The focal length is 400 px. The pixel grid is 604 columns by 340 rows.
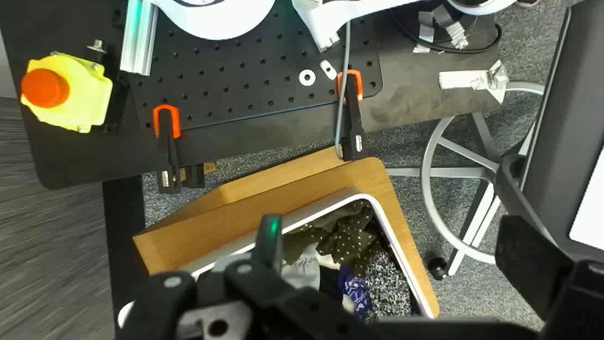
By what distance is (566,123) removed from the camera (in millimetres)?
575

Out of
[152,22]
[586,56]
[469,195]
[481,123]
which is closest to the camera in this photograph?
[152,22]

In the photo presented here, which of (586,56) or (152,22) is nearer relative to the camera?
(152,22)

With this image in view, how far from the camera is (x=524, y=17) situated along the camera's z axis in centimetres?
125.5

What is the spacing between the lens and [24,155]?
0.83 metres

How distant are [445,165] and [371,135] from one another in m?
0.27

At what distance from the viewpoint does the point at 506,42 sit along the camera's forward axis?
1264 millimetres

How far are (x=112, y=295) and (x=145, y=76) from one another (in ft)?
2.84

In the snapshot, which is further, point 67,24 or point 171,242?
point 171,242

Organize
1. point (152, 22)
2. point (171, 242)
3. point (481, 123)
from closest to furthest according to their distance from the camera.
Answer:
point (152, 22) → point (171, 242) → point (481, 123)

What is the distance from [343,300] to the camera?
0.66m

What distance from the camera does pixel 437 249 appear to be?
1389 mm

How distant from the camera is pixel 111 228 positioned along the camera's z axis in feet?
3.84

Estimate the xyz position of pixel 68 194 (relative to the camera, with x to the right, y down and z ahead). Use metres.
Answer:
(-0.551, 0.059, 0.971)

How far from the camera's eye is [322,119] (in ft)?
1.67

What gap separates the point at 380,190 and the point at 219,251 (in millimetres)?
277

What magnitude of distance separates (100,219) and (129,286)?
0.27 m

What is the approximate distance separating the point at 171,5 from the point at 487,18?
0.37 m

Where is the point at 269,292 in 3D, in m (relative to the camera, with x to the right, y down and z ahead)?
(-0.008, 0.031, 0.103)

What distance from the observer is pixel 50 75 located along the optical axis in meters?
0.43

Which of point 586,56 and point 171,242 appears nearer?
point 586,56

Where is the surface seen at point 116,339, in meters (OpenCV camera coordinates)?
(-0.040, 0.037, 0.088)

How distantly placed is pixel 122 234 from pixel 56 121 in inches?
33.71
